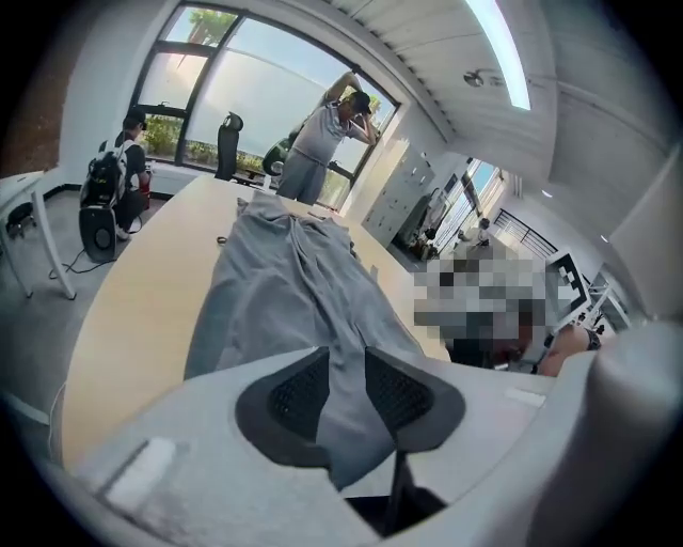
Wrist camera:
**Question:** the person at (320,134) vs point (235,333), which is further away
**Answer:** the person at (320,134)

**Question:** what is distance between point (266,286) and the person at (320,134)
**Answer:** 54.6 in

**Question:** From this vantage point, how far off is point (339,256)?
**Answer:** 18.9 in

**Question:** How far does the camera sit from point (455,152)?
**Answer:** 86.4 in

